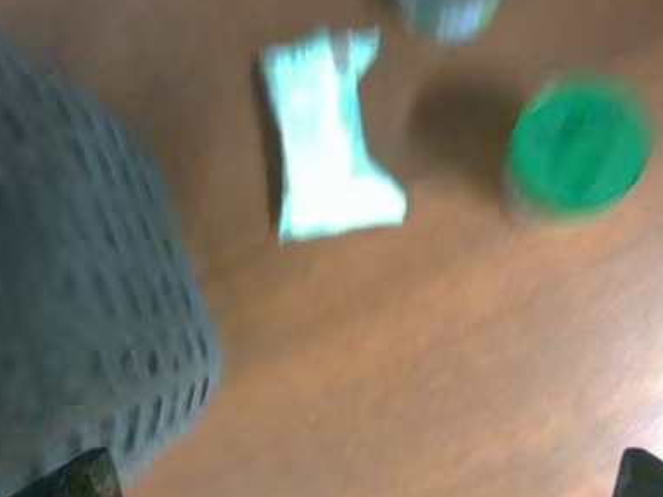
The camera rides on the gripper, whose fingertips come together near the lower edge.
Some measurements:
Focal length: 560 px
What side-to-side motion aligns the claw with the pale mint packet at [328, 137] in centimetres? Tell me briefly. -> 2.7cm to the left, roughly.
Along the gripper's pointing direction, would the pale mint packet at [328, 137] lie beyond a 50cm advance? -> No.
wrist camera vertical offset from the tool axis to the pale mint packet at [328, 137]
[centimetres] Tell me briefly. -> Nudge it 0.4cm up.
